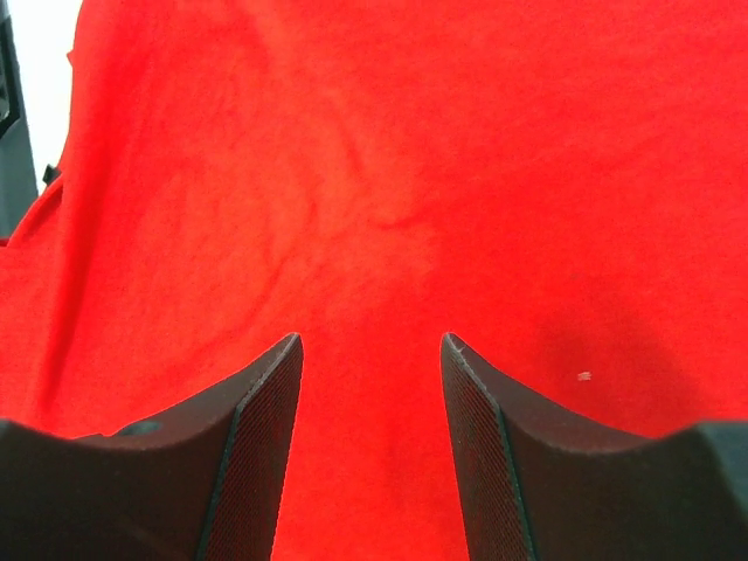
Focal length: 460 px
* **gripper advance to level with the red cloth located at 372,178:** 0.119 meters
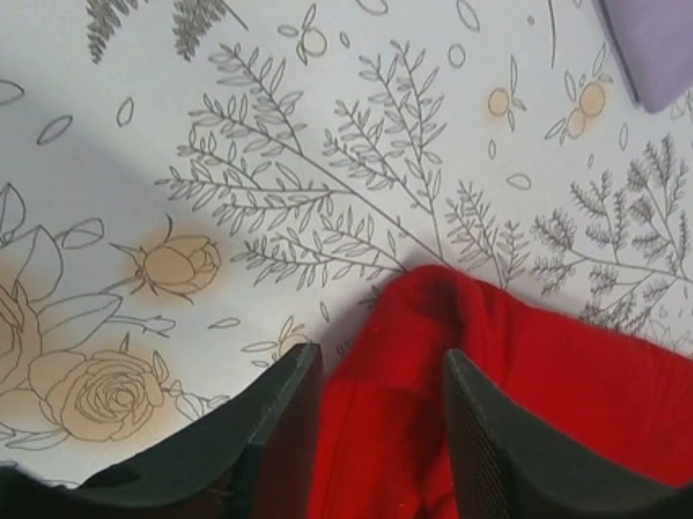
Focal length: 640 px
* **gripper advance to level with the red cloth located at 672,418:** 0.069 meters
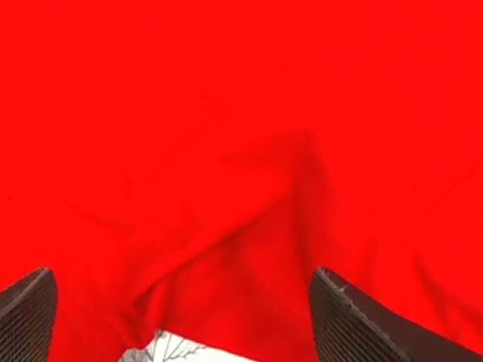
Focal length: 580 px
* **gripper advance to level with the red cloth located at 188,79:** 0.141 meters
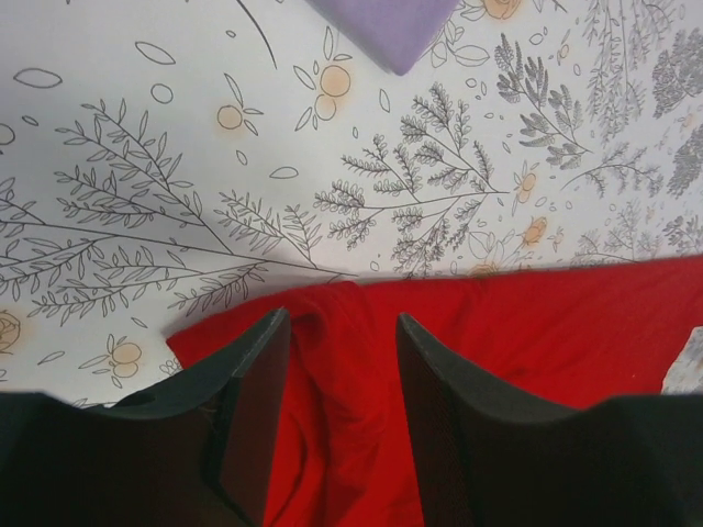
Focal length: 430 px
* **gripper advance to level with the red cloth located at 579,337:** 0.103 meters
